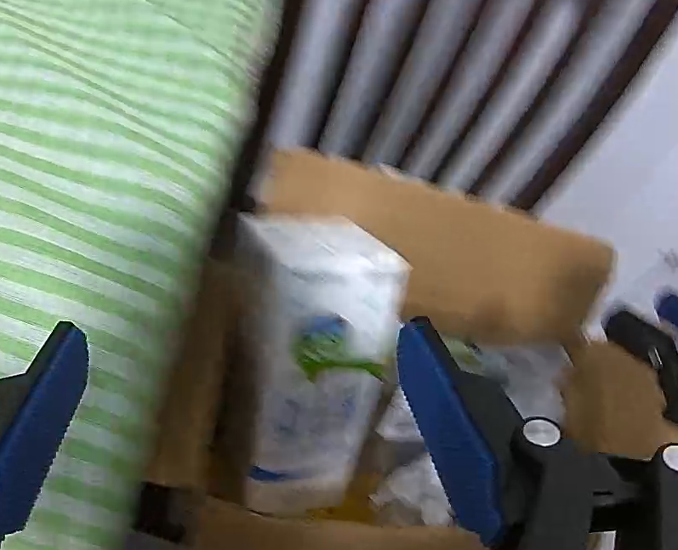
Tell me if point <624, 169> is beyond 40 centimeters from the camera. Yep
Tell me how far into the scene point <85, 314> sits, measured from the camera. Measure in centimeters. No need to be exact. 16 centimeters
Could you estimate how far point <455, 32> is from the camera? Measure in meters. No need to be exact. 0.44 meters
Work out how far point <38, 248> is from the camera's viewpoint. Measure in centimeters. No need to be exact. 17 centimeters
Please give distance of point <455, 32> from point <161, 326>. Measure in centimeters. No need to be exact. 40 centimeters
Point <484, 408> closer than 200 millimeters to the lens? Yep
